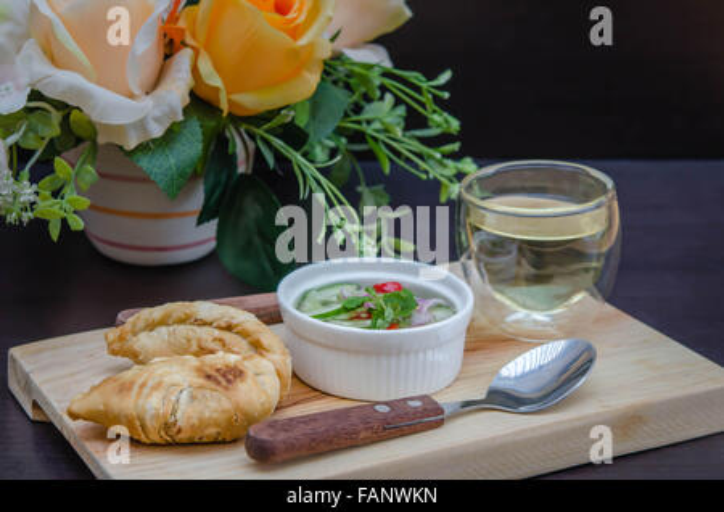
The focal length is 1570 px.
[INFO] nearer item, the point at (385, 8) vs the white ceramic ramekin: the white ceramic ramekin
[INFO] the metal spoon at pixel (423, 411) distance from viewpoint: 27.1 inches
[INFO] the glass cup of tea camera depth: 30.6 inches
[INFO] lens-to-golden brown pastry at pixel (184, 398) distance: 26.5 inches
